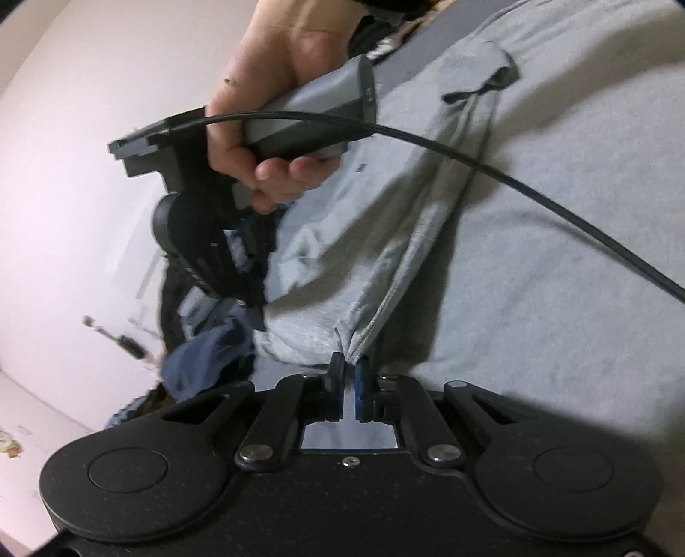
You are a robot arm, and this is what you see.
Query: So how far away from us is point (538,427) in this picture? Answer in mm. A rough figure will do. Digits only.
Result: 62
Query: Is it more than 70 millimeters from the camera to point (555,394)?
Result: yep
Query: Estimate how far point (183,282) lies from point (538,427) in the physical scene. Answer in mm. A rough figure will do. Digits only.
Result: 1344
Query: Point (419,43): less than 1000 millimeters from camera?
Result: yep
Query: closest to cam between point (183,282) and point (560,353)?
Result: point (560,353)
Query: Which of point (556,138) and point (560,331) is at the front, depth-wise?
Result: point (560,331)
